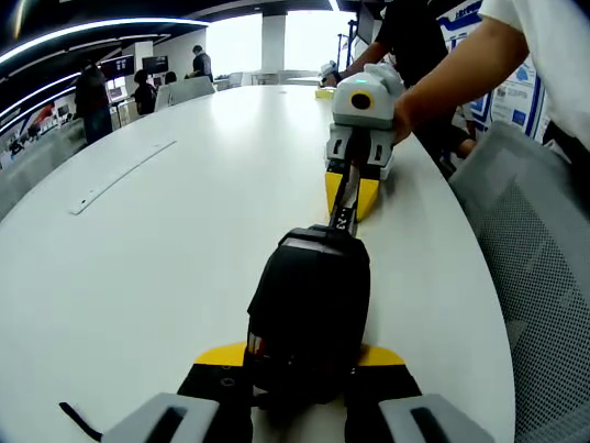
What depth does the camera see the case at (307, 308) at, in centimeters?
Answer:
7.5
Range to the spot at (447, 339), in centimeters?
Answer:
13.2
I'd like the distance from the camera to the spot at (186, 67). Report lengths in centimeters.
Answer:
438.6
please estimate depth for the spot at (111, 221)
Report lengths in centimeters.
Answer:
23.9
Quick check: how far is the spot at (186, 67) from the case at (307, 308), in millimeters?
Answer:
6438
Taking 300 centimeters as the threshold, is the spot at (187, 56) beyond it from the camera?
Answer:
Yep
